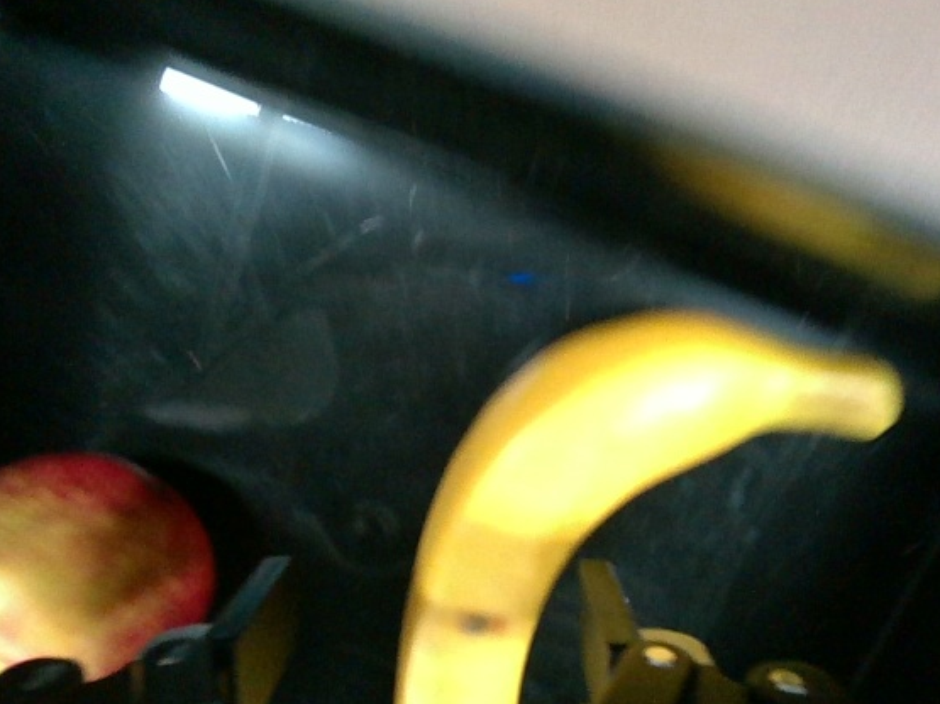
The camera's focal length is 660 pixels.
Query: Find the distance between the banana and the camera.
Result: 14.4 centimetres
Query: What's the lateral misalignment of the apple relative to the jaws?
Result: 8.1 centimetres to the left
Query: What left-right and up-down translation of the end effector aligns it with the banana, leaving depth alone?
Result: 4.5 centimetres to the right; 5.6 centimetres up
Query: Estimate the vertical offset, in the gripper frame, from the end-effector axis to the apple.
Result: 1.9 centimetres up
